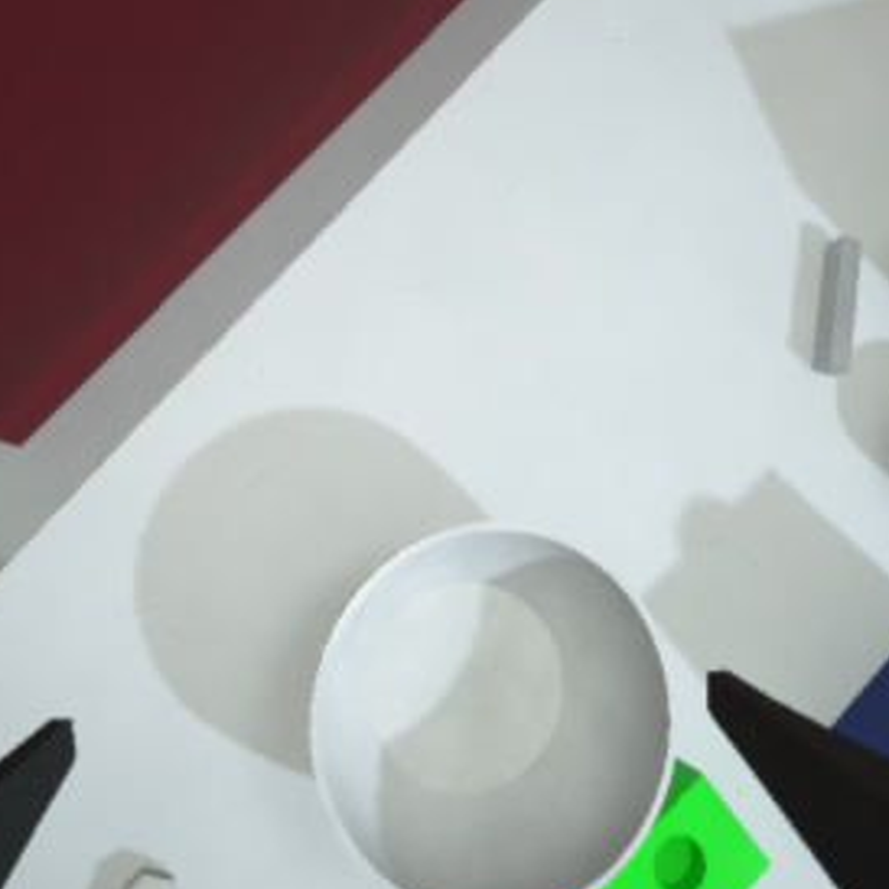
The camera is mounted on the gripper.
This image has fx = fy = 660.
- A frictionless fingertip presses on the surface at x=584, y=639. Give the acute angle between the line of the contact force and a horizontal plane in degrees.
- Approximately 40 degrees
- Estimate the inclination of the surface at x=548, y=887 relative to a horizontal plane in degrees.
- Approximately 81 degrees
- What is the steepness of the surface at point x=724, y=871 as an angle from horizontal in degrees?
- Approximately 0 degrees
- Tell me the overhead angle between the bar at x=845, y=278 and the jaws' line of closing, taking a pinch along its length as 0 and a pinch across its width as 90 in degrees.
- Approximately 73 degrees
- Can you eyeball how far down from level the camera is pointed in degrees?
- Approximately 75 degrees
